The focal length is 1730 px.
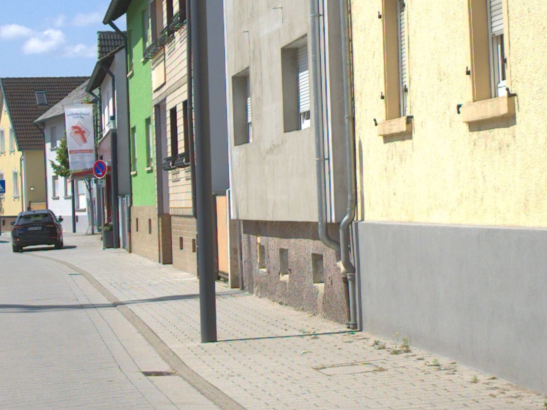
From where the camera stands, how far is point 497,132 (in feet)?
45.0

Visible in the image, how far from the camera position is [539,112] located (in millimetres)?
12656

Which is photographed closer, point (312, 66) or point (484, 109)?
point (484, 109)

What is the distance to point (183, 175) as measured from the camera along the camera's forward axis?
4282 centimetres

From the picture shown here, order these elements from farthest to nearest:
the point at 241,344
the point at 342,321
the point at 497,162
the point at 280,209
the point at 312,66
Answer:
the point at 280,209 > the point at 312,66 > the point at 342,321 > the point at 241,344 > the point at 497,162

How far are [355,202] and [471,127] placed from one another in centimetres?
452

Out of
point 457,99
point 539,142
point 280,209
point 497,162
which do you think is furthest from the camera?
point 280,209

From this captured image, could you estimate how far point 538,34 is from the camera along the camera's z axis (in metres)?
12.6

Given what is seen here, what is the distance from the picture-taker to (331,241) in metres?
20.9

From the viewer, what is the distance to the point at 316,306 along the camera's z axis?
22.3 metres

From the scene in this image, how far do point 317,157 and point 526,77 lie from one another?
803cm

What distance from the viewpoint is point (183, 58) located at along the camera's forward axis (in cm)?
3913

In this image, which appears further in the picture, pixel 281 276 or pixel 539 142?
pixel 281 276

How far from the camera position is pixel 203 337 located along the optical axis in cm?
1964

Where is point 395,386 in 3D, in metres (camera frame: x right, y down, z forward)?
(0.95, 1.41, 13.60)

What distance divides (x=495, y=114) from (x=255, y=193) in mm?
13267

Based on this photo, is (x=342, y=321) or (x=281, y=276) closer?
(x=342, y=321)

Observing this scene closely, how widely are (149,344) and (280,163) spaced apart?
5156mm

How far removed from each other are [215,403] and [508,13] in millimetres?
3852

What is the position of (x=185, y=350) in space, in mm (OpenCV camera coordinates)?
(-934, 1527, 18269)

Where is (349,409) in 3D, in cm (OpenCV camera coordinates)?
(54, 145, 1242)

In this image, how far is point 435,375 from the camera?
1413 cm

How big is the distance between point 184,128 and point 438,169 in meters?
23.6
